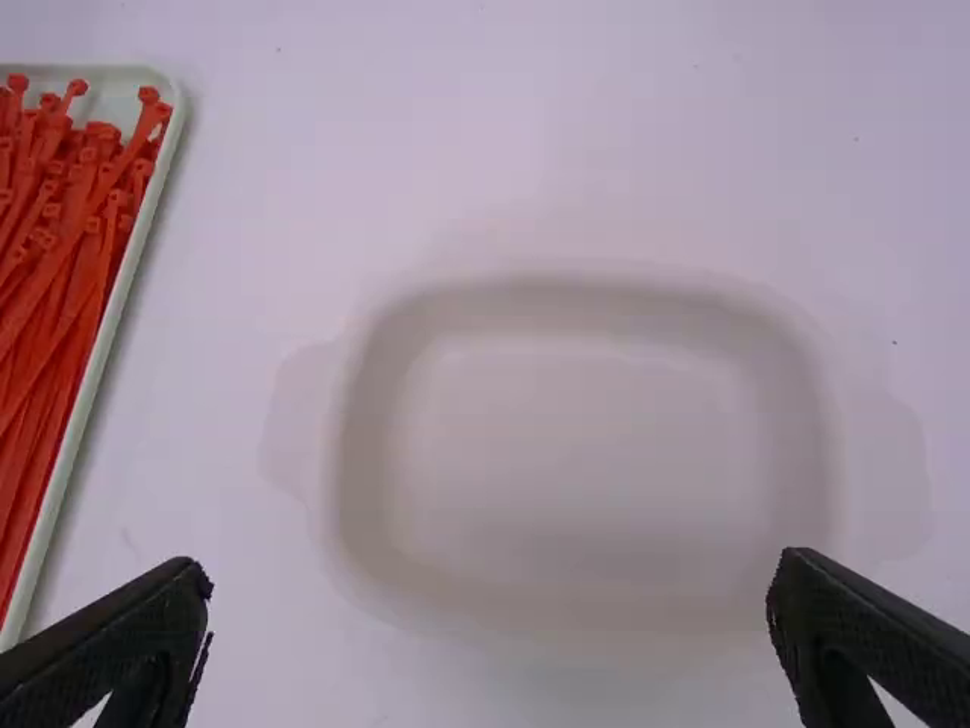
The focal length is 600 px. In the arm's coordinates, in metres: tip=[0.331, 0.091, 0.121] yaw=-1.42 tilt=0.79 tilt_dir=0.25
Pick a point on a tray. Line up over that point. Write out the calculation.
Tray: pixel (112, 102)
Spot straight below the gripper: (532, 579)
Error right in the image ~ -0.230 m
Error up in the image ~ 0.259 m
Image right, in the arm's axes = (cos(yaw), sin(yaw)) = (cos(-1.42), sin(-1.42)) = (0.150, -0.989)
Image up, in the arm's axes = (-sin(yaw), cos(yaw)) = (0.989, 0.150)
Move = error right * image right + error up * image up = -0.230 * (0.150, -0.989) + 0.259 * (0.989, 0.150) = (0.222, 0.266) m
Goal = tip + move = (0.331, 0.091) + (0.222, 0.266) = (0.553, 0.357) m
Length of the move = sqrt(0.222**2 + 0.266**2) = 0.346 m
Lined up already (within 0.02 m)? 0.346 >= 0.02, so no
